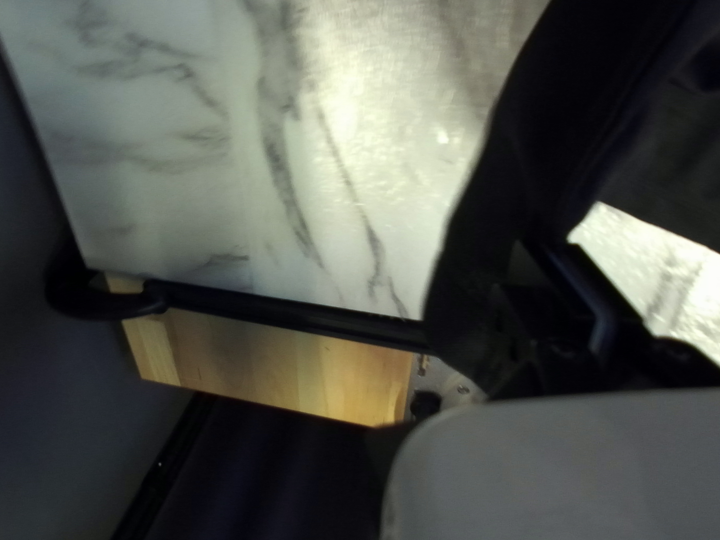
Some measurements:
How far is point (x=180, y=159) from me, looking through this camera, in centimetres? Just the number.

38.4

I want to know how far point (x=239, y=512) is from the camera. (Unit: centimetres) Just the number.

70.4

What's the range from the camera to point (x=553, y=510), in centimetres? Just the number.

6.8

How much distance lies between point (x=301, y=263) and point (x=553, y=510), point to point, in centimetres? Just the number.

36.2

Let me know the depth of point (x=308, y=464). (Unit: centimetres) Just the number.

76.4

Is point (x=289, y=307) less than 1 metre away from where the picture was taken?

yes

